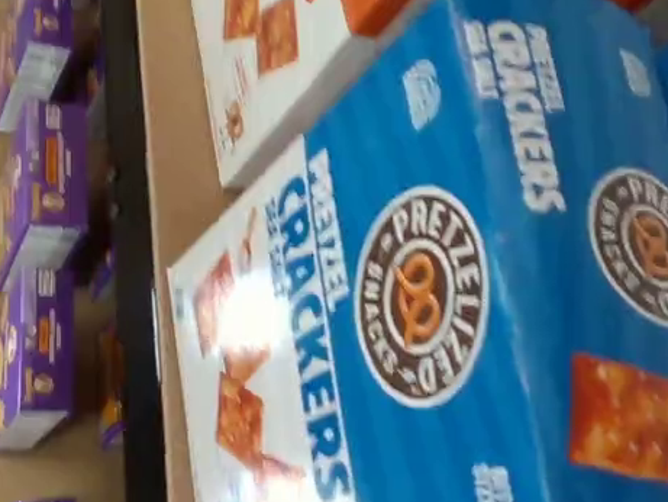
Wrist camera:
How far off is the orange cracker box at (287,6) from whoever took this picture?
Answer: 35.3 cm
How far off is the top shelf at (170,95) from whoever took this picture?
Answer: 43.0 cm
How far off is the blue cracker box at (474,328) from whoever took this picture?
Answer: 20.3 cm
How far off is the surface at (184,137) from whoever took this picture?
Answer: 42.4 cm
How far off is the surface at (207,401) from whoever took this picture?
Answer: 34.1 cm
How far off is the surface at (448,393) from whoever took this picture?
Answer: 21.0 cm
